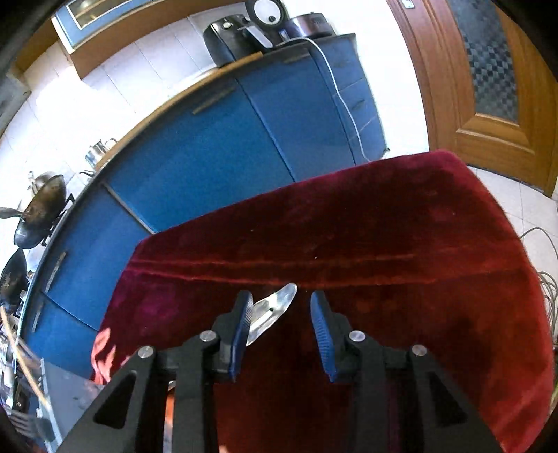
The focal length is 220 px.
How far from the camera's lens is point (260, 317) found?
0.148m

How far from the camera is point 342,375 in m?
0.065

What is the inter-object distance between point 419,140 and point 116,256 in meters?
1.476

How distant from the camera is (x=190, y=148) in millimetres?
495

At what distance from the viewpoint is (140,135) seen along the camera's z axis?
1.273ft

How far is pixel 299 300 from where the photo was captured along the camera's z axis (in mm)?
150

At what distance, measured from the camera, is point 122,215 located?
0.435 m

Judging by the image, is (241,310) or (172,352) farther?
(241,310)

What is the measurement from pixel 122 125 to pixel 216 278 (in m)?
0.977

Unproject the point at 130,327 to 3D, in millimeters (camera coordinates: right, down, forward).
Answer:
(-209, 119, 228)

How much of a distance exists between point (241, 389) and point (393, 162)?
0.816 feet

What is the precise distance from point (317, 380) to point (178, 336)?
14.3cm

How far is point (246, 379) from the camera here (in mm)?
127

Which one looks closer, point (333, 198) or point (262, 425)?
point (262, 425)

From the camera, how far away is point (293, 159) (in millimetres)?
728

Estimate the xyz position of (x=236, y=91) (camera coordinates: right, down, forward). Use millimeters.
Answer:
(-127, -442, 506)

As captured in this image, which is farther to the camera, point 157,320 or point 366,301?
point 157,320

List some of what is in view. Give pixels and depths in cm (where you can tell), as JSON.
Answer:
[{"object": "shiny metal utensil", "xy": [272, 312], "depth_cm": 14.9}, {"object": "floor", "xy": [541, 251]}, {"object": "red cloth", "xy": [384, 227], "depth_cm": 15.2}]
